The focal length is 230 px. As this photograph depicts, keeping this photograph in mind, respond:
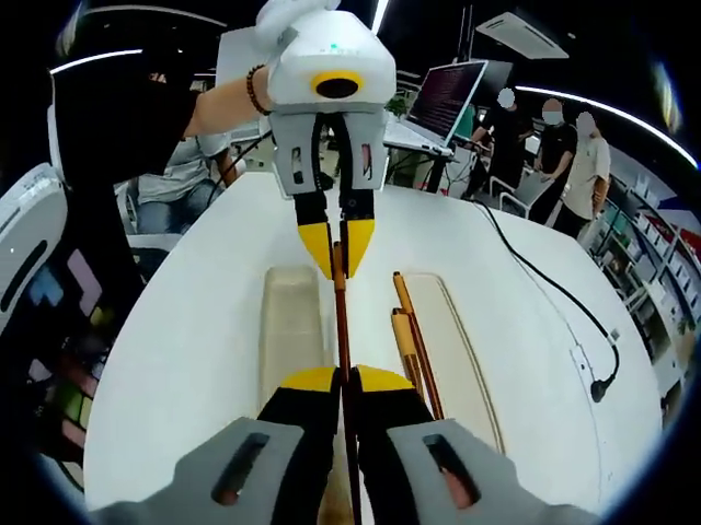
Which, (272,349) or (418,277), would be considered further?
(418,277)

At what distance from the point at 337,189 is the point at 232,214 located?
0.22 m

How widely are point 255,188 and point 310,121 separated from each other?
1.067ft

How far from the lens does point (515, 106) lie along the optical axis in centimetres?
128.3

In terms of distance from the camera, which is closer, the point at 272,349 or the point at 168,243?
the point at 272,349

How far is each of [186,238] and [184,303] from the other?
0.12 metres

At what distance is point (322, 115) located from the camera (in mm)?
141

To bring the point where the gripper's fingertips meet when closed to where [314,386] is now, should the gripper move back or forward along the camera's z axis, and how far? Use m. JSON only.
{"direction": "back", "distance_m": 0.044}

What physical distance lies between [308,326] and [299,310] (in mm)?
20

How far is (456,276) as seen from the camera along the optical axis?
0.29 metres

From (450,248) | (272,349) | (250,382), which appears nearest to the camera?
(250,382)

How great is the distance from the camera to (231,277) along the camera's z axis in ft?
0.77

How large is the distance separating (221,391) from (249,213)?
0.903 ft

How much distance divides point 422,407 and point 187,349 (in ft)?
0.64

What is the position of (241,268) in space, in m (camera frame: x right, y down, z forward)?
(-0.122, 0.007, 0.249)

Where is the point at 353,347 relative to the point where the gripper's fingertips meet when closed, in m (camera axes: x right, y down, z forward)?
(-0.006, 0.020, 0.067)

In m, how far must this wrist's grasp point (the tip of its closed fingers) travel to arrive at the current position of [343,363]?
0.01

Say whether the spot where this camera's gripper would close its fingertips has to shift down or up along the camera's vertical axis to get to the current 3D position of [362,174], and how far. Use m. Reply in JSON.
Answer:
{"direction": "up", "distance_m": 0.119}

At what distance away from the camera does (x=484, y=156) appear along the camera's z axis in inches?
73.01

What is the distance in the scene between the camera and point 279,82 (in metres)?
0.09

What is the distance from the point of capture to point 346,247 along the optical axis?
0.17 meters

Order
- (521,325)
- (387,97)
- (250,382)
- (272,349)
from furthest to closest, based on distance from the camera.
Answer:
(521,325)
(272,349)
(250,382)
(387,97)

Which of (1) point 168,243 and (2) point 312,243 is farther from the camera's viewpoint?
(1) point 168,243

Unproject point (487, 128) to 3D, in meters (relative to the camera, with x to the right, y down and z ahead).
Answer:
(1.285, -1.223, 1.552)

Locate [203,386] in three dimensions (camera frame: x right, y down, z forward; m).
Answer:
(-0.116, 0.100, 0.140)

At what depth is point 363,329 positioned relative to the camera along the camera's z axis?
0.21 m

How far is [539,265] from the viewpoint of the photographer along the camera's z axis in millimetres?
364
